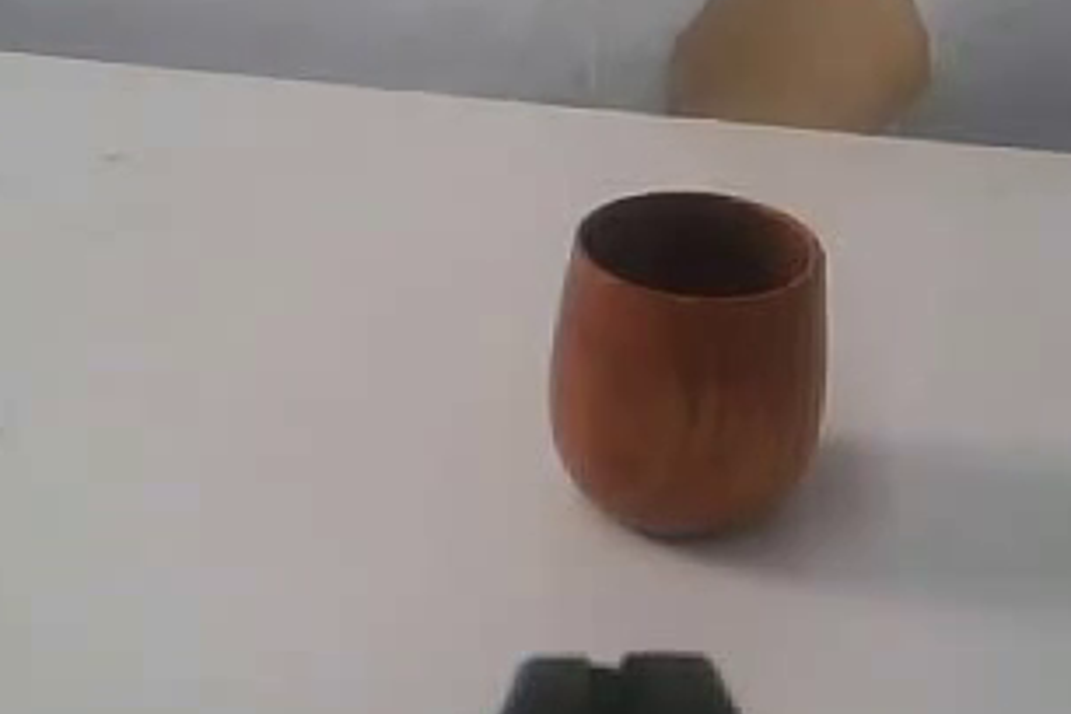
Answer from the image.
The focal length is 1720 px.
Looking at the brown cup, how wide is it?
0.069 metres
